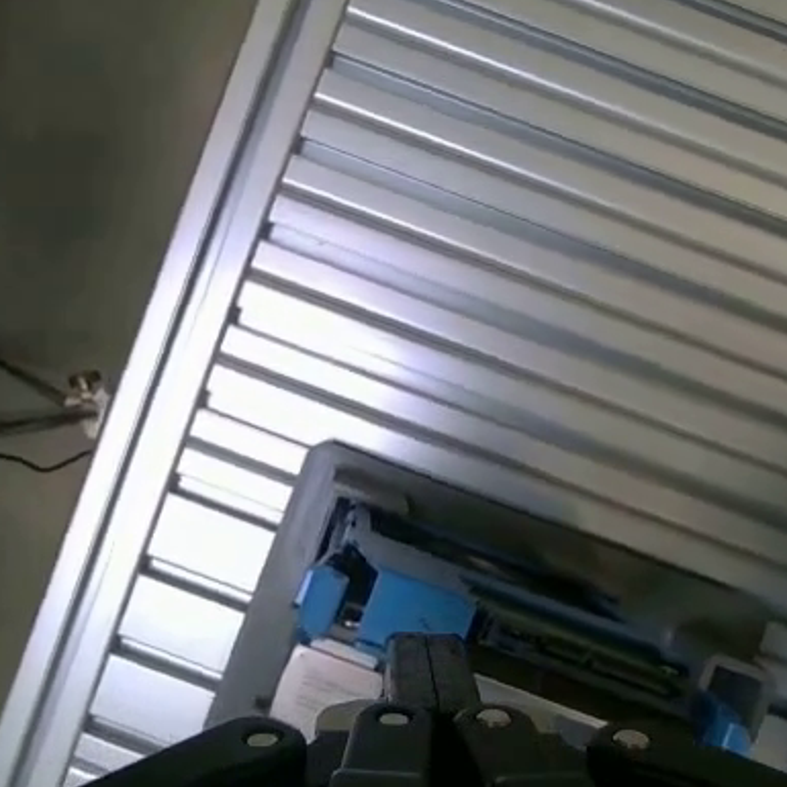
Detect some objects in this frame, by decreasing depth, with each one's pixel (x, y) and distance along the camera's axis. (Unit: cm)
1. blue plastic part: [399, 604], 20.0 cm
2. blue plastic part: [718, 726], 19.9 cm
3. blue plastic part: [326, 587], 19.7 cm

